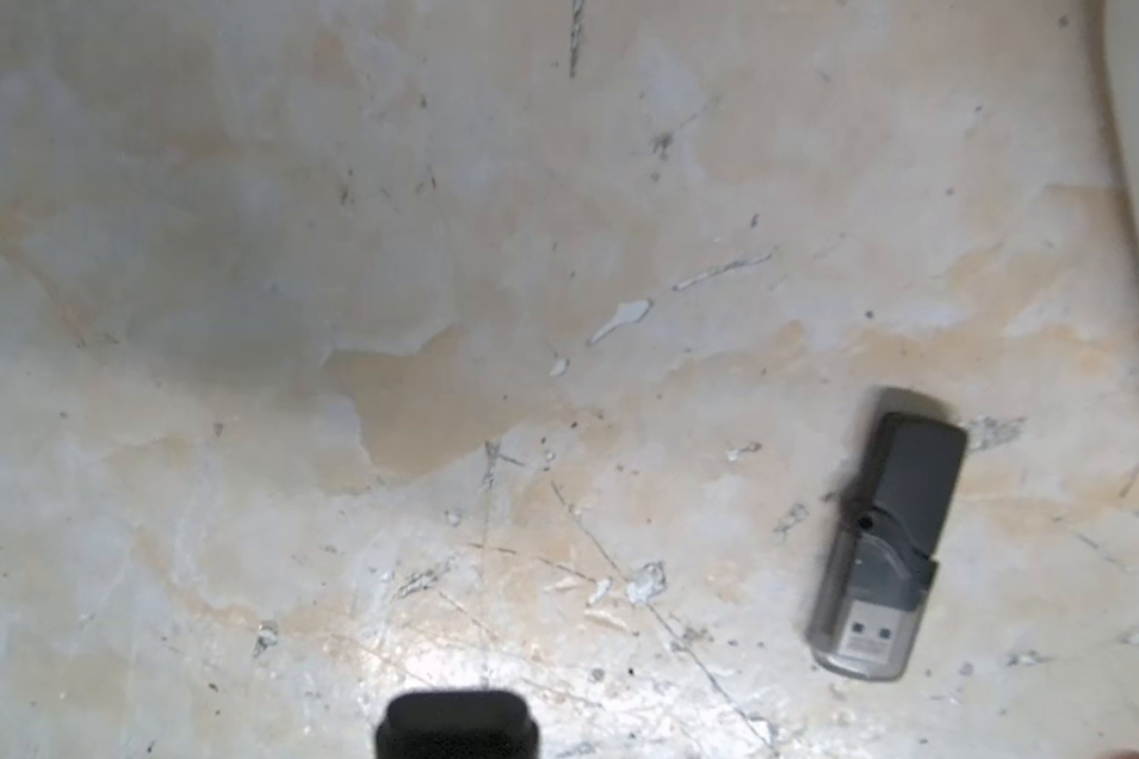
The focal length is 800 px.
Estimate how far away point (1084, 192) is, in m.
0.162
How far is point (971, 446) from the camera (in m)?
0.171
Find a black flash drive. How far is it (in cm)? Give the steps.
Position in the image: (885, 545)
Edges: (849, 674), (927, 418)
Apparent size = √((927 − 849)² + (674 − 418)²) = 268 px
True size ≈ 5.3 cm
Distance = focal length × true size ÷ apparent size = 800 × 5.3 ÷ 268 = 15.8 cm
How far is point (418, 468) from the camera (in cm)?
17.4
